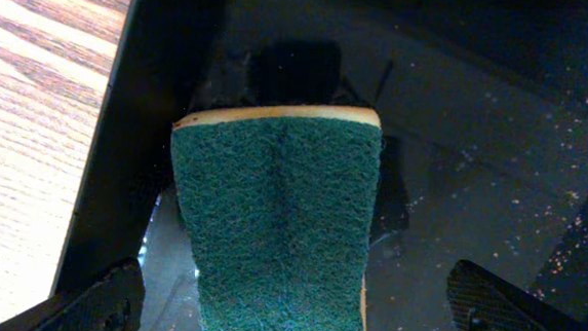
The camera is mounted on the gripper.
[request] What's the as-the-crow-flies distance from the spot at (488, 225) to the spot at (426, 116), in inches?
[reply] approx. 1.9in
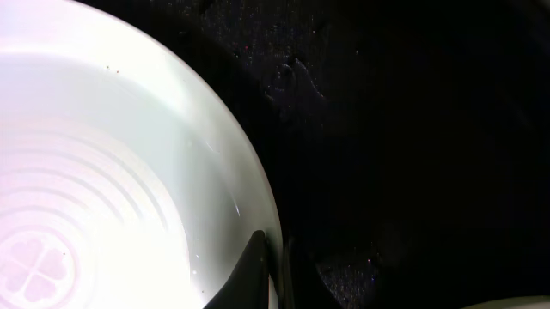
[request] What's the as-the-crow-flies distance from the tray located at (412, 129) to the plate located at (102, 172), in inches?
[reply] approx. 4.6in
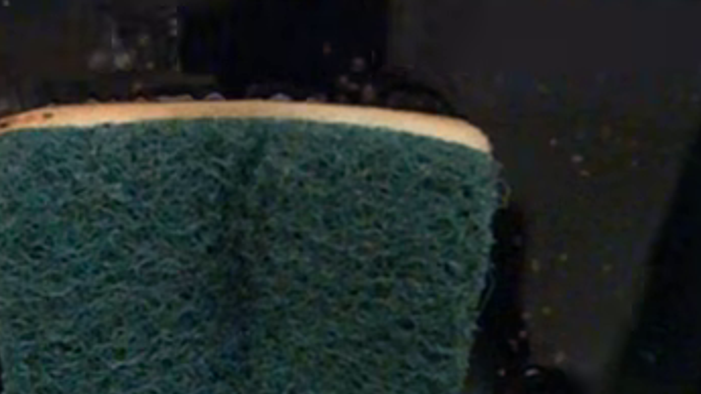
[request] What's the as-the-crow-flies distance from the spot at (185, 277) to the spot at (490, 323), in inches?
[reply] approx. 2.0in
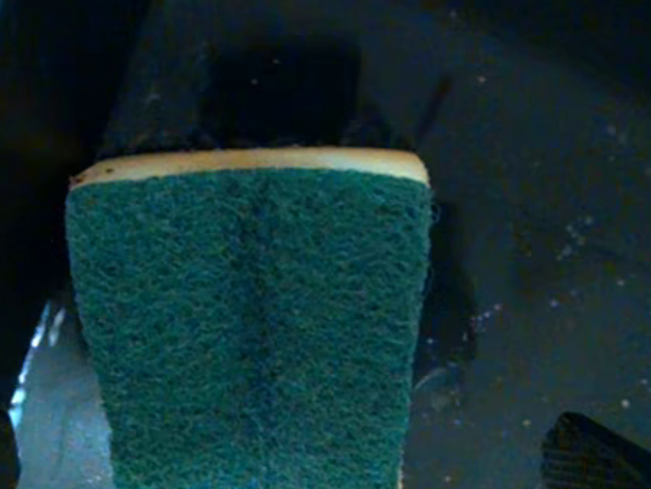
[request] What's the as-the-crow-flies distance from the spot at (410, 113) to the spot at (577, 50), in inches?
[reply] approx. 1.3in
